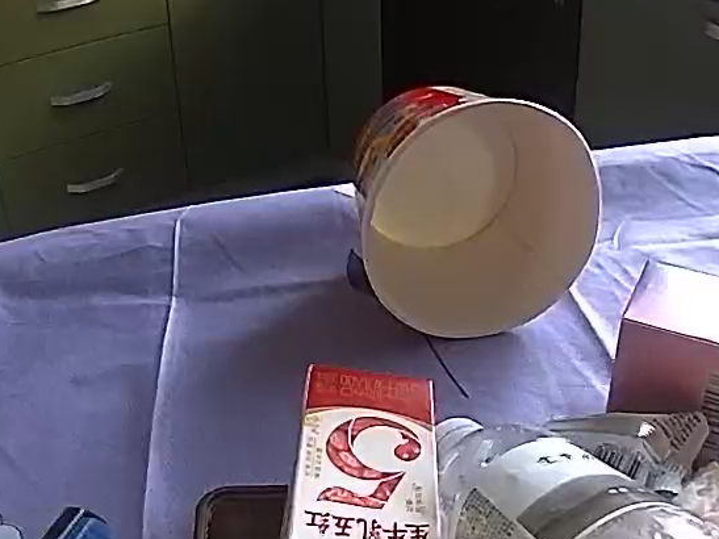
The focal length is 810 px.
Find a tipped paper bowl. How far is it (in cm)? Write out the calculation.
Location: (479, 216)
Edge pixels: (469, 338), (484, 95)
Size in pixels = sqrt((484 - 469)**2 + (338 - 95)**2) = 243 px
Real size ~ 13.3 cm
Distance from the camera = focal length * real size / size in pixels = 810 * 13.3 / 243 = 44.3 cm
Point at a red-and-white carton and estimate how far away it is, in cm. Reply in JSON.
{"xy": [360, 505], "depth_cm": 27.5}
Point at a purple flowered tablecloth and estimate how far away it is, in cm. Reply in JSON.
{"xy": [65, 354], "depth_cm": 42.6}
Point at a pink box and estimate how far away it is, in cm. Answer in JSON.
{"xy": [702, 354], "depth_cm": 32.7}
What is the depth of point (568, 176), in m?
0.433
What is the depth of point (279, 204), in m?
0.530
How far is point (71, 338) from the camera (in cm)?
43.6
